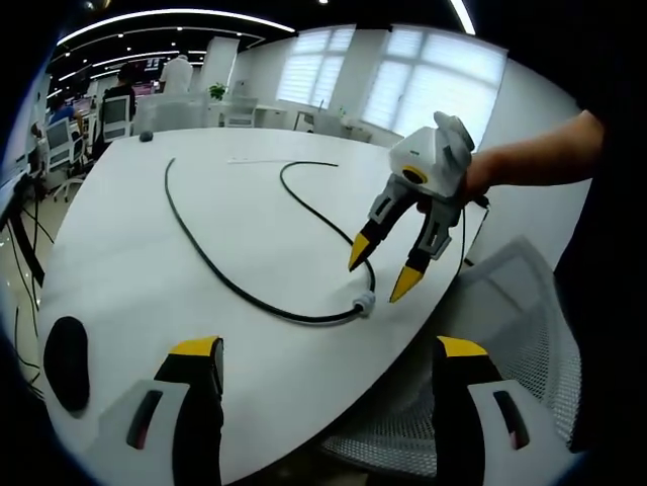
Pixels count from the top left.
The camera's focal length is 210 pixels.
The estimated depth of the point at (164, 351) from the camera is 137 millimetres.
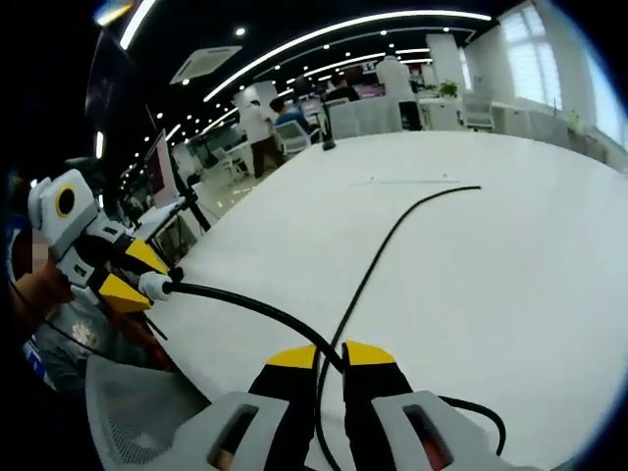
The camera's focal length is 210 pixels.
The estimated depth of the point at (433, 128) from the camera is 2476 millimetres.
